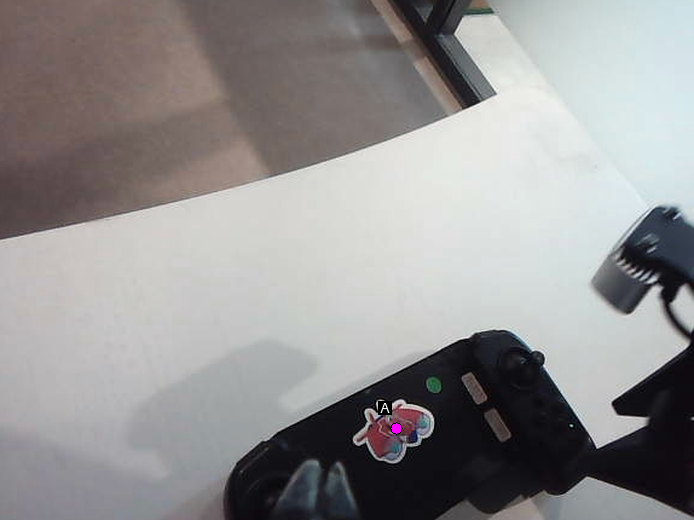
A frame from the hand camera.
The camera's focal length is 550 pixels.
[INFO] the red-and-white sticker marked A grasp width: 3 centimeters
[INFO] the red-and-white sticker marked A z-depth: 31 centimeters
